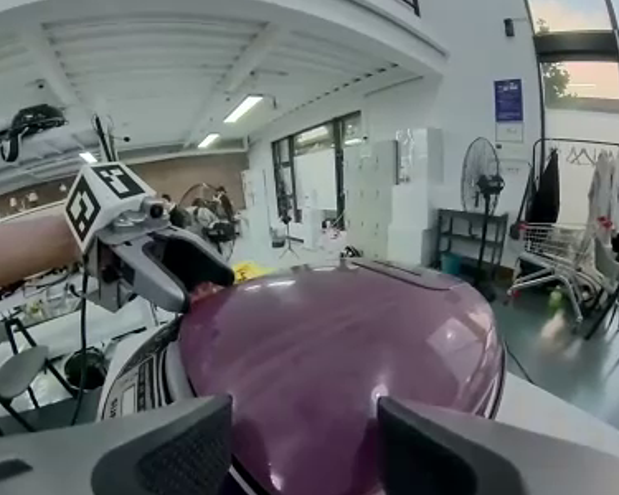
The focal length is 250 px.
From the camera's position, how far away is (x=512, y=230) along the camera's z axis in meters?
2.259

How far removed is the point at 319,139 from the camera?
4.914 m

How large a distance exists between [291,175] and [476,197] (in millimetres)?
3954

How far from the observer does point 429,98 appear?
2787 millimetres

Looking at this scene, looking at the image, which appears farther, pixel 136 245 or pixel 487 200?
pixel 487 200

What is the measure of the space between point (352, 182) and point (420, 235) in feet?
4.367

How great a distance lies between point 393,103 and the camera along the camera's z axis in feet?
10.590

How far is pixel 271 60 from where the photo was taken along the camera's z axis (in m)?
2.711

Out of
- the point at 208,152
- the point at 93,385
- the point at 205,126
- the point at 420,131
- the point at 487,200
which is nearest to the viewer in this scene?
the point at 93,385

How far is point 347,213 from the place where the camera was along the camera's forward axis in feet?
12.628

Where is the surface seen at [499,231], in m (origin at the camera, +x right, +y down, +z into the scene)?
(2.118, -0.226, 2.443)

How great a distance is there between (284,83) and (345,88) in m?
1.010

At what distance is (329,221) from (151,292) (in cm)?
504.6

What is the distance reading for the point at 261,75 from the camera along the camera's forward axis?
309.8cm

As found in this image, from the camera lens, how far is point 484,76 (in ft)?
7.182

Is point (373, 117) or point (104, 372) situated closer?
point (104, 372)

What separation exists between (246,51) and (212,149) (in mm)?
3643

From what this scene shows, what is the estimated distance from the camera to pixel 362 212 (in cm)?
359.0

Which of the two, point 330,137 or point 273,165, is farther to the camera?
point 273,165

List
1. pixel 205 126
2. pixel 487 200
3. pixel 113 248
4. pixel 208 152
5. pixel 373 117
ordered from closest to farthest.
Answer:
1. pixel 113 248
2. pixel 487 200
3. pixel 373 117
4. pixel 205 126
5. pixel 208 152

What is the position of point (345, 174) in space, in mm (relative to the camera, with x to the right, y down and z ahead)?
(541, -1107, 3719)

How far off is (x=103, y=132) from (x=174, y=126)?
14.134 ft

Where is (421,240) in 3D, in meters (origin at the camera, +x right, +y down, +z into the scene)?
(1.307, -0.106, 2.800)
